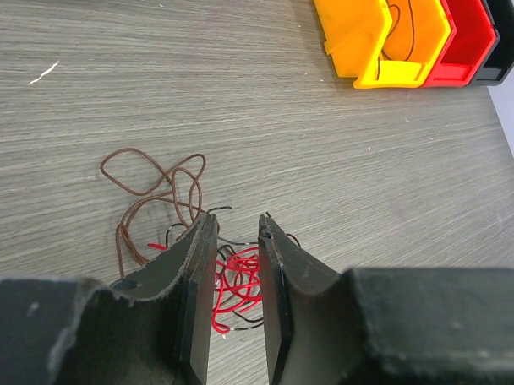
[request] Please say whether the yellow bin at (353, 30) lies to the right of the robot's hand.
[reply] yes
[request] What's the distance to the yellow bin at (353, 30) from the camera position?
[reply] 32.8 centimeters
